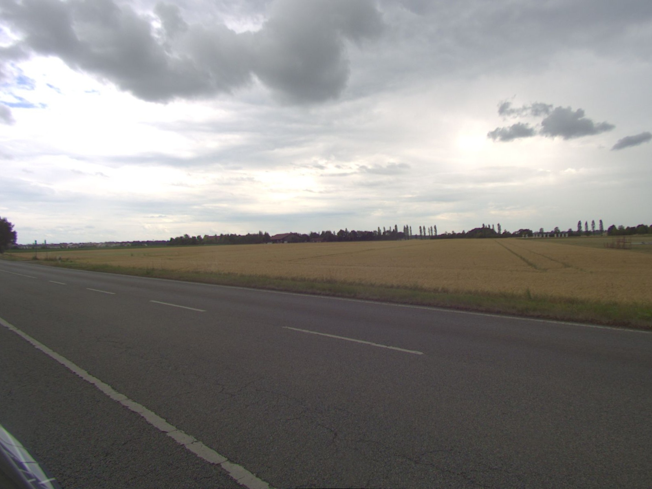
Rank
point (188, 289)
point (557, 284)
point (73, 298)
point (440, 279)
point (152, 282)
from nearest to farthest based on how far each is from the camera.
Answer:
point (73, 298)
point (557, 284)
point (188, 289)
point (440, 279)
point (152, 282)

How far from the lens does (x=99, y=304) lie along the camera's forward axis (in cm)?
1137

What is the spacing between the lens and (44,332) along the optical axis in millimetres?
7526

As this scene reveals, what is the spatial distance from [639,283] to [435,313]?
34.0ft

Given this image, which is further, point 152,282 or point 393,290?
point 152,282

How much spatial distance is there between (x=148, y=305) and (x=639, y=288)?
49.4ft

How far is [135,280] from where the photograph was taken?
21092 millimetres

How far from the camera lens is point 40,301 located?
485 inches

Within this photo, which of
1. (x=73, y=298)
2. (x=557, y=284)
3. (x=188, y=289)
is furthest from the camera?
(x=188, y=289)

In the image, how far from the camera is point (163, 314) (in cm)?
951

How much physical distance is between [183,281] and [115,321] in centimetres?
1106

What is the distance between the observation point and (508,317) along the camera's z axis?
838 centimetres

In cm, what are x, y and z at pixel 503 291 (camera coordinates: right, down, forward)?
(550, 143, 1249)

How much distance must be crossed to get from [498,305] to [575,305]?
166cm

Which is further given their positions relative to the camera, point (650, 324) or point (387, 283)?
point (387, 283)

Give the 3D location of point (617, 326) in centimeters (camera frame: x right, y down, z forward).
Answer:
(535, 146, 733)

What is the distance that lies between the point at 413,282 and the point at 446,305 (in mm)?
5945

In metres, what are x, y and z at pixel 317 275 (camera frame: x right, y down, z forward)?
(-0.39, 1.46, 19.72)

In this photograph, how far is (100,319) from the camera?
29.0 ft

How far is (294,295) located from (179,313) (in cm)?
425

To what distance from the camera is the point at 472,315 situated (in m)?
8.76

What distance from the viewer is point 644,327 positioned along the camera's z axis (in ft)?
23.4
